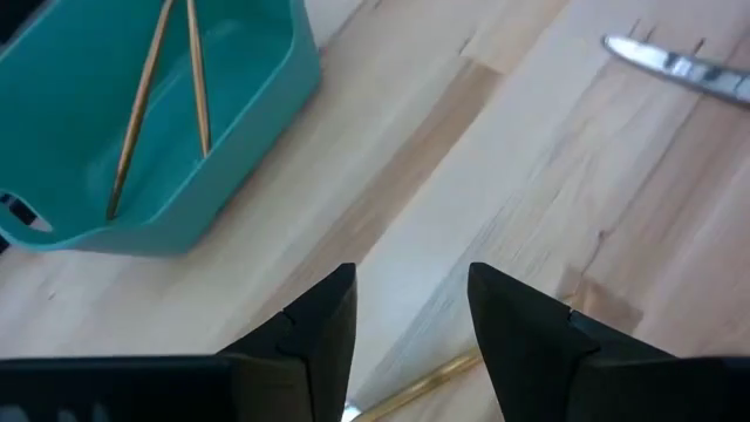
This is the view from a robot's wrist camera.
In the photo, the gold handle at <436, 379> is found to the right of the gripper.
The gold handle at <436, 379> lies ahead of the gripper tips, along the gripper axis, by 0.056 meters.
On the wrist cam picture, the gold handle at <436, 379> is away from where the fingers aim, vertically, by 0.089 meters down.
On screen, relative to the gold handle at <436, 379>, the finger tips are higher.
